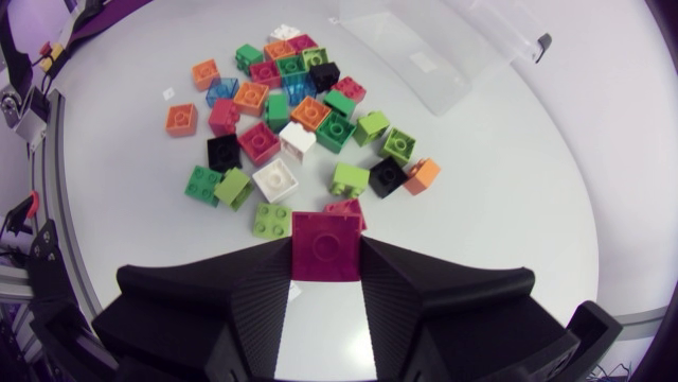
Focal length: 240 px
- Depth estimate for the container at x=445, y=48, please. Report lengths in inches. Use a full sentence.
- Seen from the camera, the container at x=445, y=48 lies at a depth of 8.5 inches.
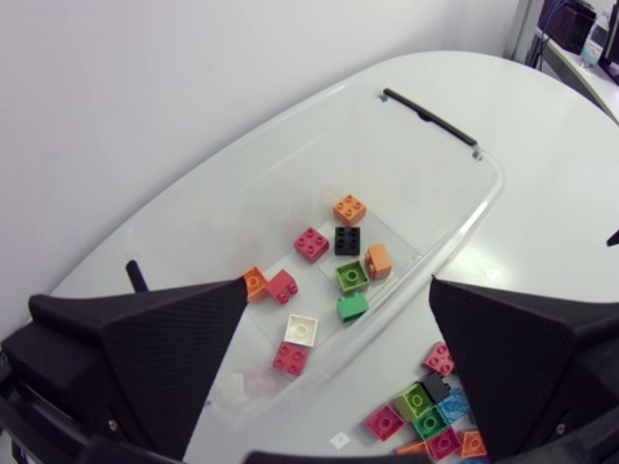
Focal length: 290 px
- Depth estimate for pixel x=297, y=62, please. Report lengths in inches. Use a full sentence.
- Seen from the camera, pixel x=297, y=62 lies at a depth of 19.0 inches.
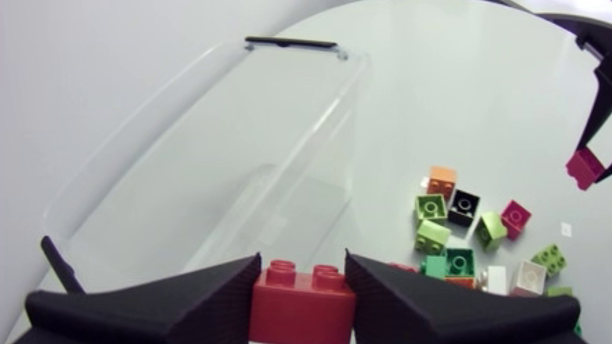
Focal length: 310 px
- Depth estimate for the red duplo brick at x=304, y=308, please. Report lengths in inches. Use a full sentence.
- Seen from the camera, the red duplo brick at x=304, y=308 lies at a depth of 3.6 inches.
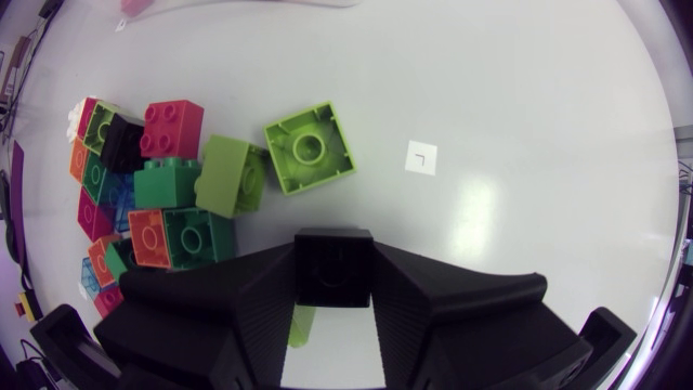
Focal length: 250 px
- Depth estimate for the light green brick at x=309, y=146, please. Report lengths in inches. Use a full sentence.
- Seen from the camera, the light green brick at x=309, y=146 lies at a depth of 4.1 inches.
